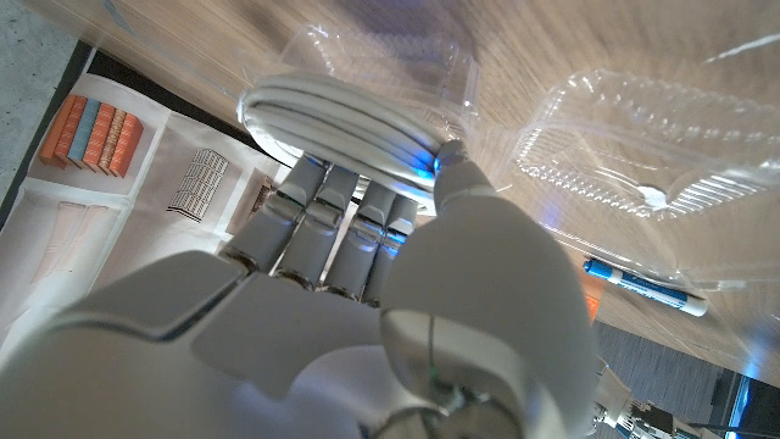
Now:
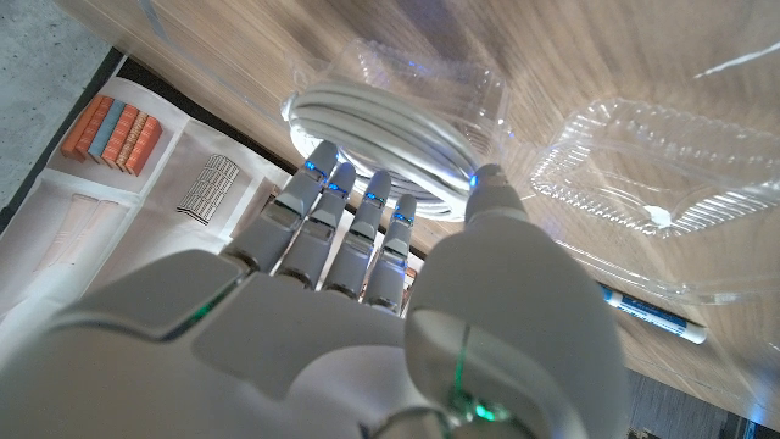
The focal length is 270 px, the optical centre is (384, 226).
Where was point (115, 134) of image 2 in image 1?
[93, 136]
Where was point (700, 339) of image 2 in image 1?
[700, 312]
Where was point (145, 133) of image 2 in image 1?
[125, 132]
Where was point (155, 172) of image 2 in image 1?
[141, 172]
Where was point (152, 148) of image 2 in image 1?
[135, 147]
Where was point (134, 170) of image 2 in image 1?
[119, 171]
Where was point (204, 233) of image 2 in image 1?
[198, 231]
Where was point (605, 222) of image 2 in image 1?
[601, 205]
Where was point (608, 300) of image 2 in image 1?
[608, 277]
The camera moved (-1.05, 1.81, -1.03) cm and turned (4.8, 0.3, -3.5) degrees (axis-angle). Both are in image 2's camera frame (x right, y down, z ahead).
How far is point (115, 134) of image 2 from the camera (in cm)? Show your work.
Match in image 1: (93, 136)
Lens distortion: small
Corrected for the turn = (93, 136) rotated by (-4.8, -0.3, 3.5) degrees = (103, 143)
Shift in x = 103 - 115 = -12 px
Pixels from centre = 103 - 384 = -281 px
Depth = (focal length * move right - pixels from centre * move ahead) / shift = (270 * (-1.05) - (-281) * (-1.03)) / (-12) = (-283.5 - 289.43) / (-12) = -572.93 / (-12) = 47.7 cm
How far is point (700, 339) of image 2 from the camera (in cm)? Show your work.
Match in image 1: (700, 312)
Lens distortion: small, but non-square pixels can throw off triangulation
Depth ~ 31.5 cm
